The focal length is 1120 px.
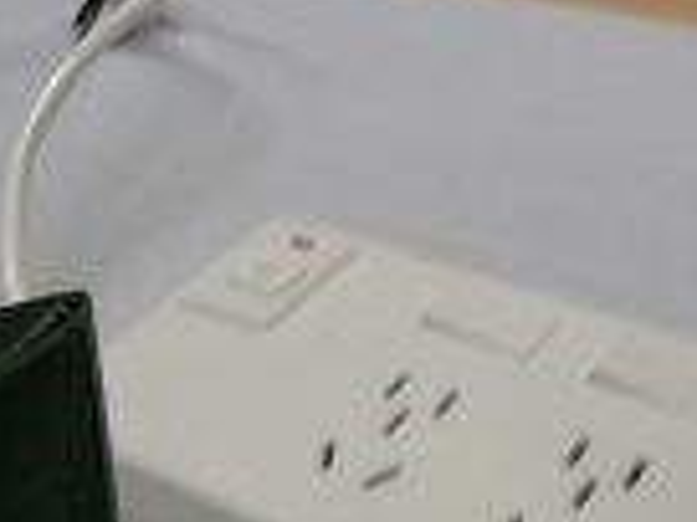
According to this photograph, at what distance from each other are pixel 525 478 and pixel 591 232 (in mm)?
122

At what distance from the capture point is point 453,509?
210mm

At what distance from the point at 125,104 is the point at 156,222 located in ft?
0.287

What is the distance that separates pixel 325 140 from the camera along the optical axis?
0.385m

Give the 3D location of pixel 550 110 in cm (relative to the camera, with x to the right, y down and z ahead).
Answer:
(7.1, -5.3, 38.0)

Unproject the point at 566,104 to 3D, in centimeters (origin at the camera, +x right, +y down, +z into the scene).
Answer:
(7.6, -5.5, 38.1)

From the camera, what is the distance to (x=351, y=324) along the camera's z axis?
0.261 m

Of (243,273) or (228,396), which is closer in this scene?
(228,396)

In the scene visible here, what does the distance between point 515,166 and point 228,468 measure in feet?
0.530

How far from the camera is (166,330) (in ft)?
0.888

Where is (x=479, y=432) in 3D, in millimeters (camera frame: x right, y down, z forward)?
(27, 35, 224)

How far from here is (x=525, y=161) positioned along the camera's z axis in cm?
35.4

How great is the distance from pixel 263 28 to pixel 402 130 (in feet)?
0.381

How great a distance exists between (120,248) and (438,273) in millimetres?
118

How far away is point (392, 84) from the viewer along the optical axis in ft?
1.351

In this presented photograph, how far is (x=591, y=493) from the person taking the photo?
0.206 metres

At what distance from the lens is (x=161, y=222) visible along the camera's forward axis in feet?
1.174

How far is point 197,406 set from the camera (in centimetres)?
24.7

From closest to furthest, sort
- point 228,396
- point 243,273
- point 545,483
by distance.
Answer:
point 545,483 → point 228,396 → point 243,273

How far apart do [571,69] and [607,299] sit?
138 millimetres

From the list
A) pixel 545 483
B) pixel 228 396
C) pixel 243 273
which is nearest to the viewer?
pixel 545 483
